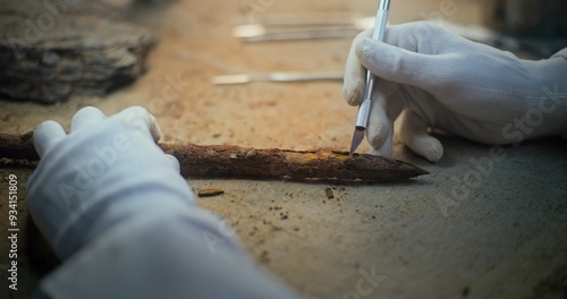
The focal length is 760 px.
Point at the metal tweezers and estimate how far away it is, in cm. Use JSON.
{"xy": [303, 27], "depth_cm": 68.3}
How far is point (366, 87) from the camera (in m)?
0.39
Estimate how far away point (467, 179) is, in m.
0.39
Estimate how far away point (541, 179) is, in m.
0.39
